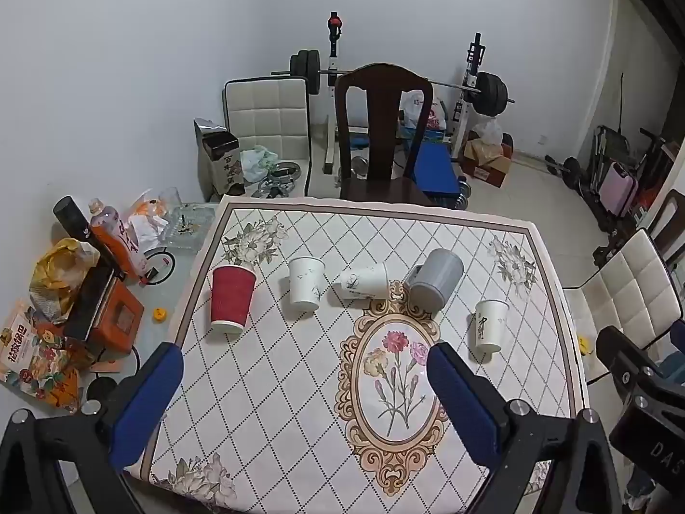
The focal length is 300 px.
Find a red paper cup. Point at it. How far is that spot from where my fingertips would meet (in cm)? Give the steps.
Where the fingertips would meet: at (303, 332), depth ~ 13.1 cm
Red paper cup: at (231, 298), depth ~ 52.8 cm
Ahead = object depth - fingertip depth = 52.8 - 13.1 = 39.7 cm
Right of the fingertips ~ -13.2 cm
Down from the fingertips ~ 4.5 cm
Straight-line distance = sqrt(ahead**2 + right**2 + down**2) = sqrt(39.7**2 + (-13.2)**2 + 4.5**2) = 42.1 cm
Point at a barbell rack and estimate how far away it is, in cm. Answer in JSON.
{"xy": [471, 79], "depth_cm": 161.3}
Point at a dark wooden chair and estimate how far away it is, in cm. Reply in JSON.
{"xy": [377, 133], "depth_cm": 120.5}
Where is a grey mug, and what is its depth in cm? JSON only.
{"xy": [436, 278], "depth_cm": 51.2}
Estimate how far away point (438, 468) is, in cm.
36.1
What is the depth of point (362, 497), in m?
0.35
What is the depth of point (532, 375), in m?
0.43
